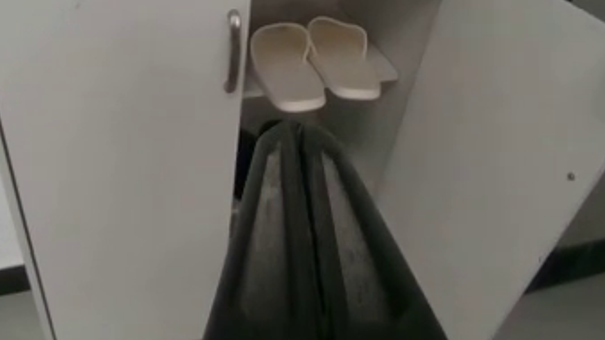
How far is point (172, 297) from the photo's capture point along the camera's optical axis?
709mm

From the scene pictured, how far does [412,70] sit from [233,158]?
0.235 metres

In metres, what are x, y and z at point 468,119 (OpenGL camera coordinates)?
(0.165, 0.052, -0.610)

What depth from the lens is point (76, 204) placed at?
54.3 centimetres

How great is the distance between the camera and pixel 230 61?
505 mm

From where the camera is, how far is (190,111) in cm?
52.7

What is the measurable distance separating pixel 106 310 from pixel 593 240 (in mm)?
807

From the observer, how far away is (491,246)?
0.623 m

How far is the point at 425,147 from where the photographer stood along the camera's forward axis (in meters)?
0.679

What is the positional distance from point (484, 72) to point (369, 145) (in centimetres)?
23.3

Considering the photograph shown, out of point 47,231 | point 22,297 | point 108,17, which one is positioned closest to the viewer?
point 108,17

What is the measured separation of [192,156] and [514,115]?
0.302 meters

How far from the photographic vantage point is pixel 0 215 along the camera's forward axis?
2.726 ft

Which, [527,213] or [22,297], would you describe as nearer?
[527,213]

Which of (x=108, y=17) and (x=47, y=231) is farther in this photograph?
(x=47, y=231)

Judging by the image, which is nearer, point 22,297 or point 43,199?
point 43,199

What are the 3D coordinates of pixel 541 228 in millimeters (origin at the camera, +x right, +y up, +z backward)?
(218, -53, -560)

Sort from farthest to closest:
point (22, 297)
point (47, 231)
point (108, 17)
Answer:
1. point (22, 297)
2. point (47, 231)
3. point (108, 17)

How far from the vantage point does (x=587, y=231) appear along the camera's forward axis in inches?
39.70

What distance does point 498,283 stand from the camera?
2.063 ft

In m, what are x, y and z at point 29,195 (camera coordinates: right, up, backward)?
(-0.246, -0.023, -0.510)

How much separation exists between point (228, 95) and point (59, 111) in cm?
14.7

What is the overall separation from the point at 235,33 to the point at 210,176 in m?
0.167
